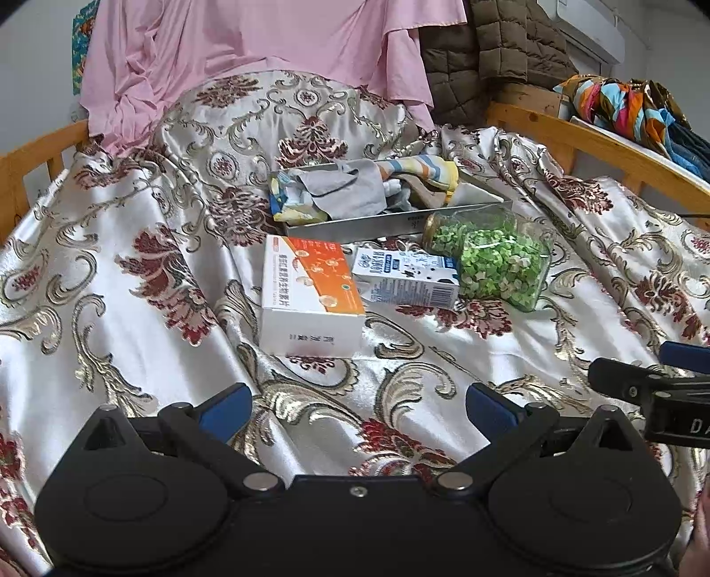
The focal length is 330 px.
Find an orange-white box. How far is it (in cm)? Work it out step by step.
Position in the image: (311, 305)
Endpoints: (261, 294), (360, 300)
Span in the image = sqrt((360 - 261)**2 + (300 - 294)**2) = 99 px
Actual span ~ 7.3 cm
Depth = focal length * actual span / span in the image = 330 * 7.3 / 99 = 24.3 cm
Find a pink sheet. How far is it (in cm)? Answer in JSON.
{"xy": [311, 33], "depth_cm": 80.0}
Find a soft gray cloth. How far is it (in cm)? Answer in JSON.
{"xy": [351, 191], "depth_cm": 41.8}
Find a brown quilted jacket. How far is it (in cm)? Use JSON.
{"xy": [509, 41], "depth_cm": 57.6}
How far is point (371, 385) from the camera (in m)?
0.22
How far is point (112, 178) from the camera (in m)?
0.35
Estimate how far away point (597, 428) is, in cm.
6.8
